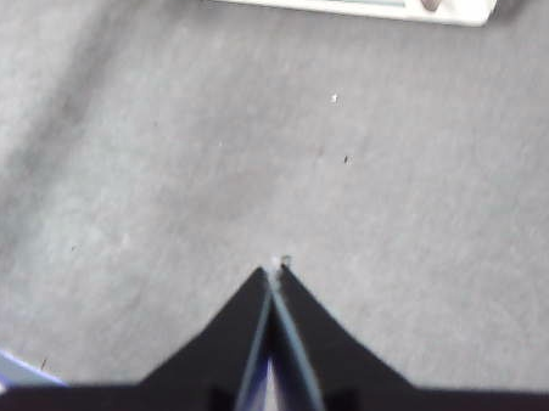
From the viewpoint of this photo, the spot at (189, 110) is 548 millimetres away.
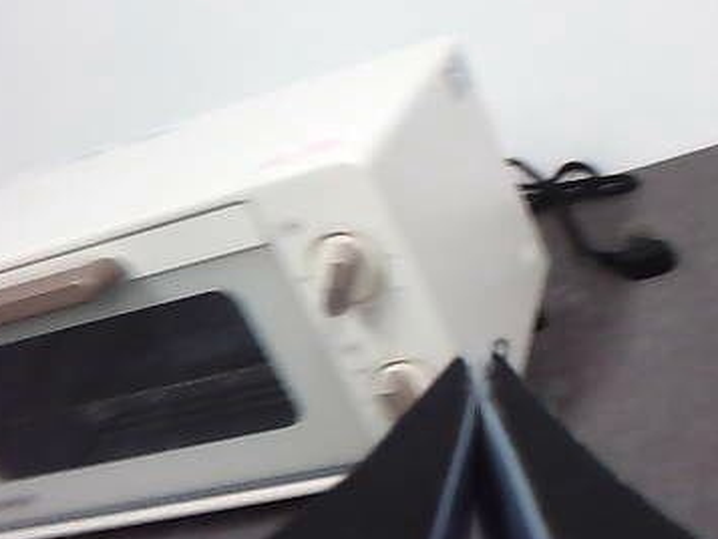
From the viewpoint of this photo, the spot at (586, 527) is 84 millimetres away.
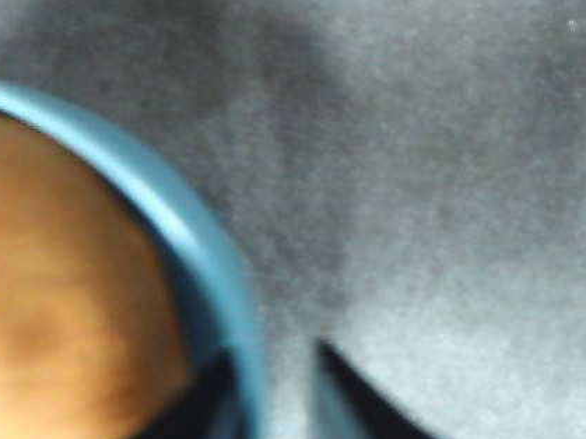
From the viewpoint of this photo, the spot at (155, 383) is 124 millimetres away.
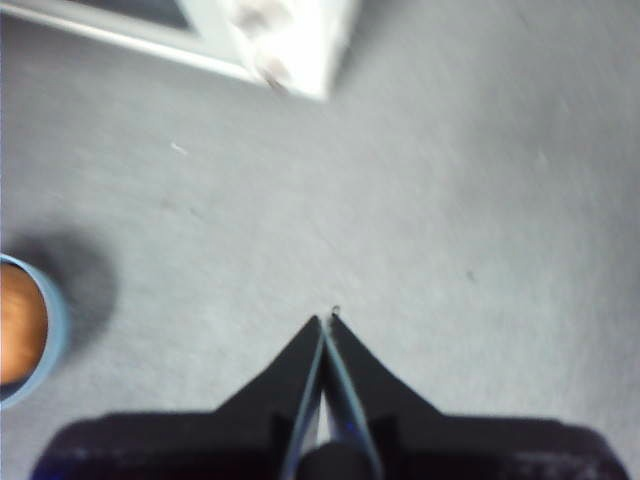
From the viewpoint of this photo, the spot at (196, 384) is 385 millimetres away.
